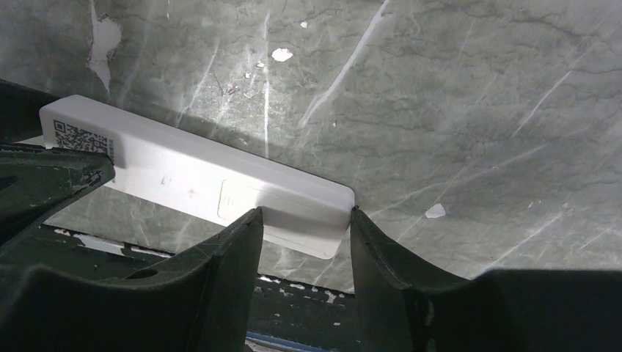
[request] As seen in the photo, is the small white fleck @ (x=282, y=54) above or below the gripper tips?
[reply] above
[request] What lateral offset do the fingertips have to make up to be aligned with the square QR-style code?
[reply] 105 millimeters left
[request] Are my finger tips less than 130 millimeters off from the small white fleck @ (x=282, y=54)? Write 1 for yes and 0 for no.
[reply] 1
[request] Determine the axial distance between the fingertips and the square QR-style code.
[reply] ~23 millimeters
